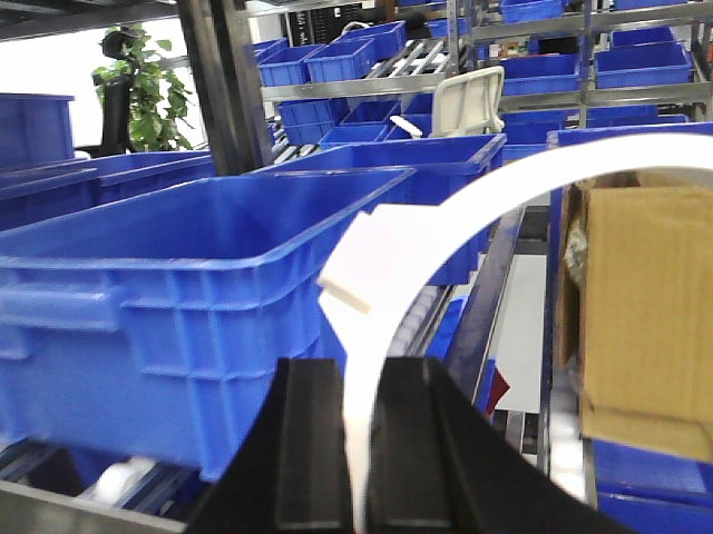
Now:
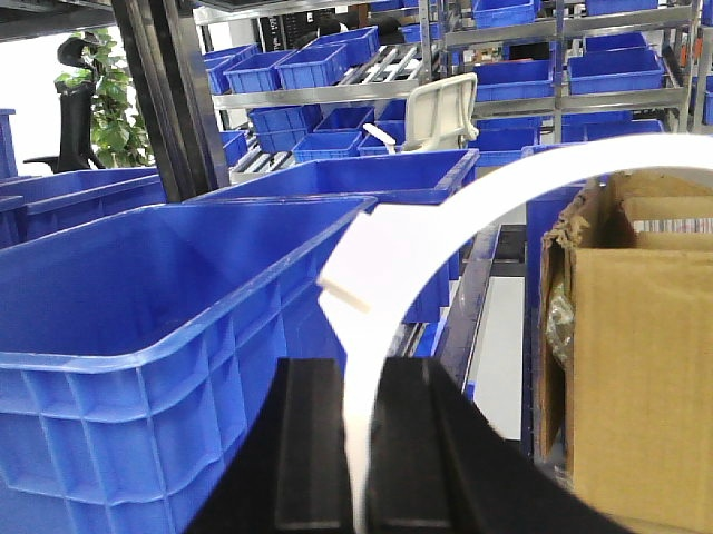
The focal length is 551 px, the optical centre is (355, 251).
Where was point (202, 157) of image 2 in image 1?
[250, 139]
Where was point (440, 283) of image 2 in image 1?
[470, 251]
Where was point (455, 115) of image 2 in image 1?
[481, 107]
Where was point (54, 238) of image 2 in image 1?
[139, 199]
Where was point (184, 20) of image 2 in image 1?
[239, 12]
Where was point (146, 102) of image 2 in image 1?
[202, 89]
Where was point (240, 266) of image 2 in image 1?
[290, 233]
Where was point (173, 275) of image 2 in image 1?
[229, 241]
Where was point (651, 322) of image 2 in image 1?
[649, 245]
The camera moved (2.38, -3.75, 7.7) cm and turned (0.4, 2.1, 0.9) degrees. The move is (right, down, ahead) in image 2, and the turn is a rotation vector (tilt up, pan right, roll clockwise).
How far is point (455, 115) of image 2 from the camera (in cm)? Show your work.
In image 1: (481, 107)
Lens distortion: small
With the camera's turn undone = (481, 107) rotated by (-0.4, -2.1, -0.9) degrees = (457, 110)
Parallax in y = 110 − 115 = -5 px, too small to triangulate
Depth ≈ 231.0 cm
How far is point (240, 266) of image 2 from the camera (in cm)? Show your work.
In image 1: (290, 233)
Lens distortion: small
With the camera's turn undone = (290, 233) rotated by (-0.4, -2.1, -0.9) degrees = (269, 238)
Parallax in x = 269 − 240 = 29 px
Pixels from centre = 269 − 355 = -86 px
Depth = (focal length × move right − pixels from centre × move ahead) ÷ parallax = (551 × 2.38 − (-86) × 7.7) ÷ 29 = (1311.38 − (-662.2)) ÷ 29 = 1973.58 ÷ 29 = 68.1 cm
